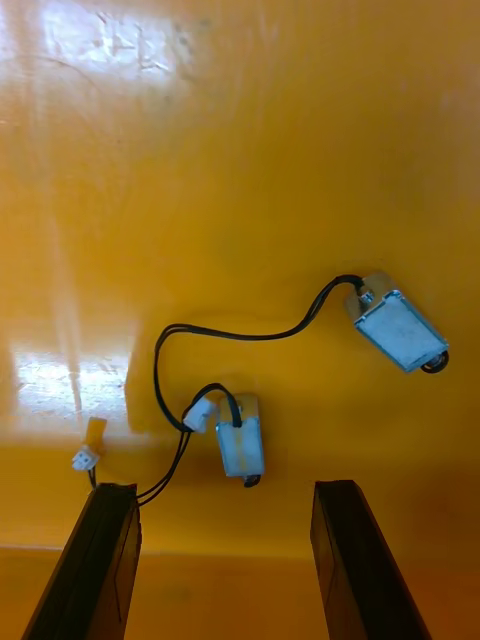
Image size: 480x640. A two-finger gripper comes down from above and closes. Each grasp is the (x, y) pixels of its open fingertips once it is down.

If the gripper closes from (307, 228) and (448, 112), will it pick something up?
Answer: No

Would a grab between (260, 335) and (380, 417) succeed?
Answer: No

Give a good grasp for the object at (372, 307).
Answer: [[337, 368], [460, 274]]

